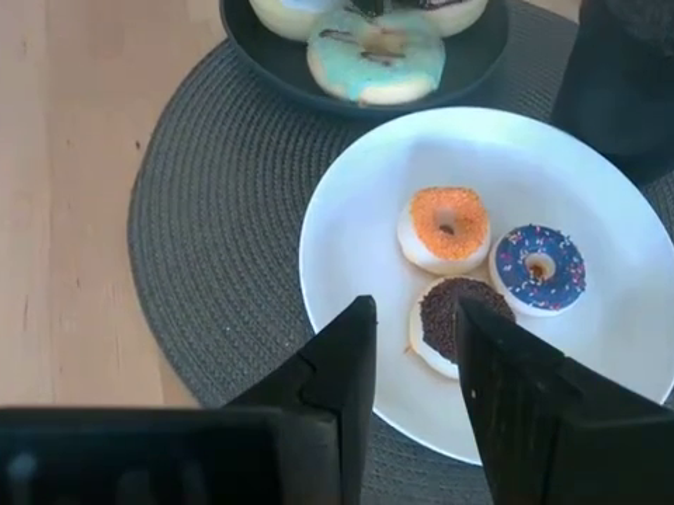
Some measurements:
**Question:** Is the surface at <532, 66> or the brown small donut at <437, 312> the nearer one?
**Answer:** The brown small donut at <437, 312>.

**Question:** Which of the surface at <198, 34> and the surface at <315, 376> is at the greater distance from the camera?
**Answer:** The surface at <198, 34>.

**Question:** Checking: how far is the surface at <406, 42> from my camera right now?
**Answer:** 27.4 cm.

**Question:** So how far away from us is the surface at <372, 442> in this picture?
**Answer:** 20.4 cm.

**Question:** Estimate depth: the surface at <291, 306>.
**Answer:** 23.5 cm.

